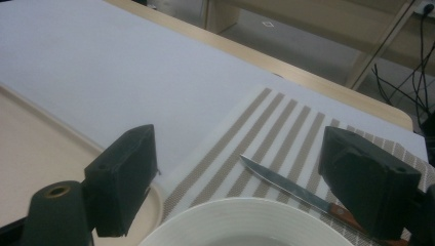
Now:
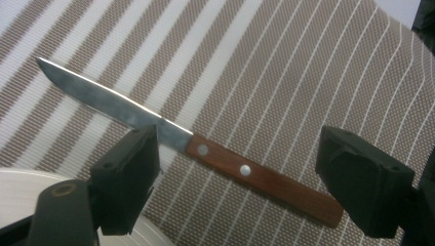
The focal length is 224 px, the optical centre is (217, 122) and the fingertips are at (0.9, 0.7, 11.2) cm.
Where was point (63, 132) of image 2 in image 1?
[254, 195]
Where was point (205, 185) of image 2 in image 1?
[343, 233]
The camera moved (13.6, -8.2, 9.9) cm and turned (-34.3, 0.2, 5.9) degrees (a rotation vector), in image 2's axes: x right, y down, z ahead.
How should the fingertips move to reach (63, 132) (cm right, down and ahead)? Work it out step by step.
In image 1: (254, 195)
Lens distortion: small
With the camera's turn undone = (254, 195) rotated by (34.3, -0.2, -5.9) degrees = (253, 53)
Shift in x = 253 - 63 = 190 px
Pixels from centre = 253 - 217 = 36 px
Depth = (focal length · move right - pixels from centre · move ahead) / shift = (224 · 13.6 - 36 · 9.9) / 190 = (3046.4 - 356.4) / 190 = 2690 / 190 = 14.2 cm
Right of the camera = (x - centre x) · depth / focal length = (63 - 217) · 14.2 / 224 = -9.8 cm
Down from the camera = (y - centre y) · depth / focal length = (132 - 122) · 14.2 / 224 = 0.6 cm
From the fingertips = (right, down, depth) - fingertips = (-9.8, 0.6, 14.2) - (0.9, 0.7, 11.2) = (-10.7, -0.1, 3.0) cm
Would the fingertips close on that exact spot? no
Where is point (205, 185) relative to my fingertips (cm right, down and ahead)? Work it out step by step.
In image 1: (343, 233)
Lens distortion: small
With the camera's turn undone = (343, 233) rotated by (34.3, -0.2, -5.9) degrees = (335, 79)
Shift in x = 335 - 205 = 130 px
Pixels from centre = 335 - 217 = 118 px
Depth = (focal length · move right - pixels from centre · move ahead) / shift = (224 · 13.6 - 118 · 9.9) / 130 = (3046.4 - 1168.2) / 130 = 1878.2 / 130 = 14.4 cm
Right of the camera = (x - centre x) · depth / focal length = (205 - 217) · 14.4 / 224 = -0.8 cm
Down from the camera = (y - centre y) · depth / focal length = (185 - 122) · 14.4 / 224 = 4.0 cm
From the fingertips = (right, down, depth) - fingertips = (-0.8, 4.0, 14.4) - (0.9, 0.7, 11.2) = (-1.7, 3.3, 3.2) cm
Would the fingertips close on that exact spot? no
